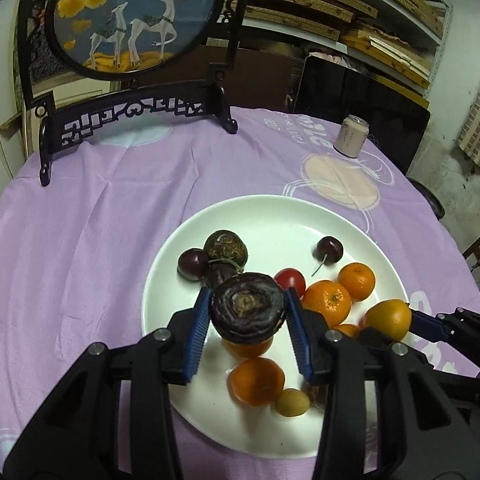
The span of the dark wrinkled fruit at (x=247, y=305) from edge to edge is 1.5 inches.
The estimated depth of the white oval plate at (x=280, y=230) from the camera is 9.9 inches.
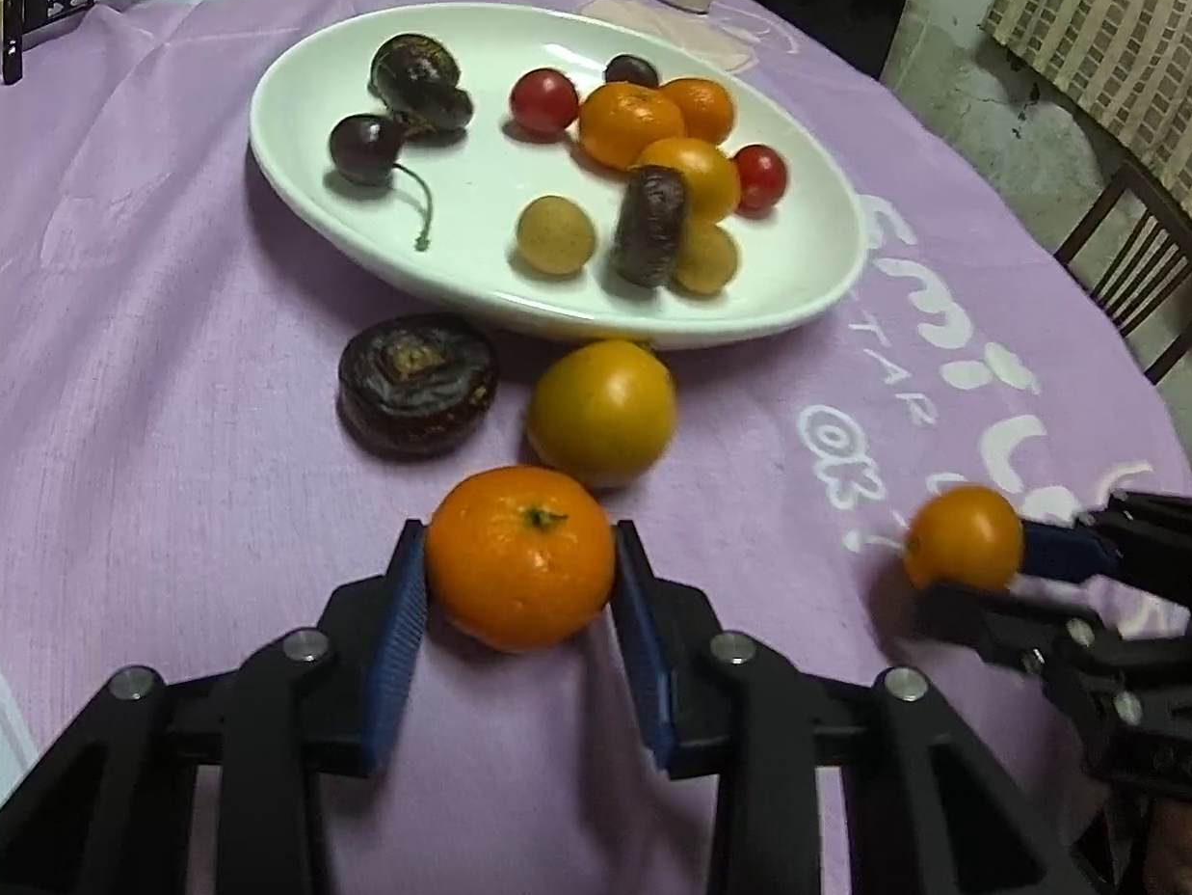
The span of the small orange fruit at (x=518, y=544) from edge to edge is 1.4 inches.
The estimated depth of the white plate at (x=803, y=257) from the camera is 8.5 inches.
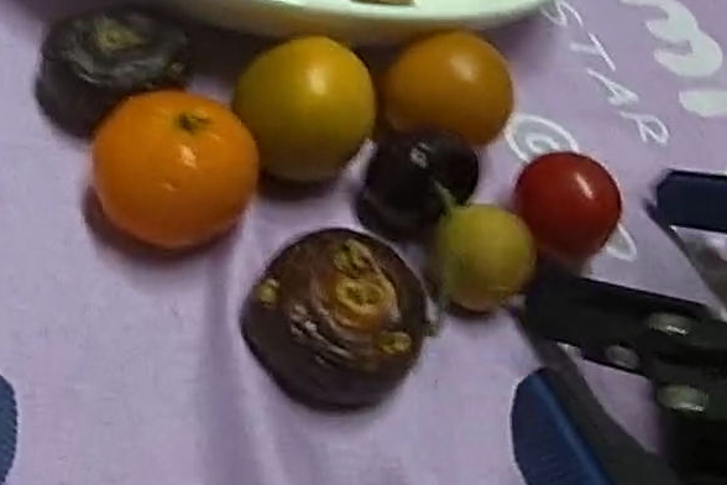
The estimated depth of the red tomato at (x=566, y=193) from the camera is 7.2 inches.
